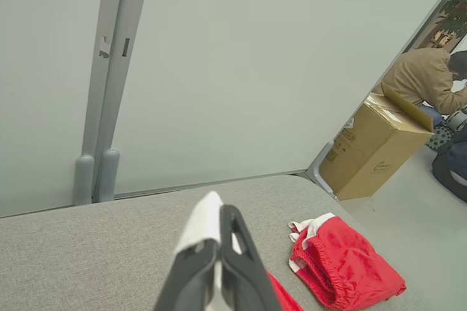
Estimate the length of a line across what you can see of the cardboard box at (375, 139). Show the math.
True size ≈ 50.3 cm
Edge pixels: (329, 184), (412, 105)
Apparent size = √((412 − 329)² + (184 − 105)²) = 115 px
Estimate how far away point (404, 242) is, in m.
1.384
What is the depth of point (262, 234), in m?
0.501
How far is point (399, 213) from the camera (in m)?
1.569
